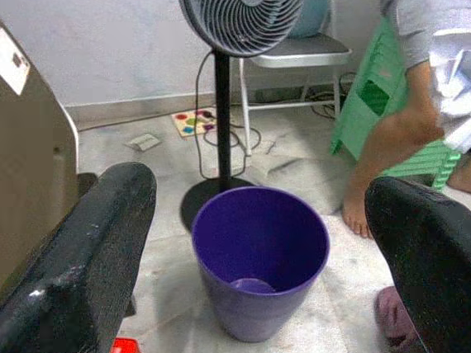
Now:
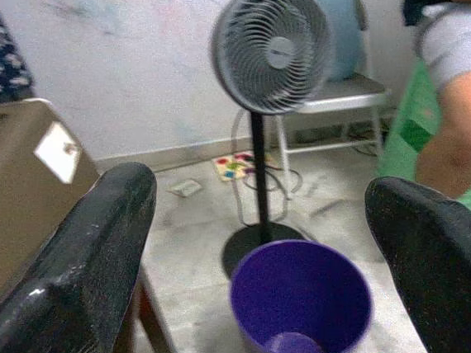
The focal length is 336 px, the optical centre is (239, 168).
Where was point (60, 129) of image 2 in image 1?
[8, 39]
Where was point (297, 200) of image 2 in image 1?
[256, 157]
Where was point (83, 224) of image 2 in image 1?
on the gripper
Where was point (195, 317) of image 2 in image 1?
[153, 266]
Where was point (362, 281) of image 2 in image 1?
[321, 224]
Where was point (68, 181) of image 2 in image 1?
[20, 93]
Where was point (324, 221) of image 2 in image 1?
[281, 177]
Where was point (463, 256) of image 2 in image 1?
on the gripper
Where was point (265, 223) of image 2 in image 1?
[225, 176]
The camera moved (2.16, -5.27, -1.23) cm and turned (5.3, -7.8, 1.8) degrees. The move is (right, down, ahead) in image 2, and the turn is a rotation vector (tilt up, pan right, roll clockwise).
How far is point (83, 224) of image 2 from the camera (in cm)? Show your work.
In image 1: it moves with the camera, so can't triangulate
Estimated depth ≈ 6.5 cm
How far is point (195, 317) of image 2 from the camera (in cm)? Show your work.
In image 1: (153, 266)
Lens distortion: small
Corrected for the turn = (153, 266) rotated by (-5.3, 7.8, -1.8) degrees = (202, 300)
Disparity in y = 300 − 317 = -17 px
Pixels from centre = 300 − 168 = 132 px
Depth = (focal length × move down − pixels from centre × move ahead) ÷ disparity = (336 × (-5.27) − 132 × (-1.23)) ÷ (-17) = (-1770.72 − (-162.36)) ÷ (-17) = -1608.36 ÷ (-17) = 94.6 cm
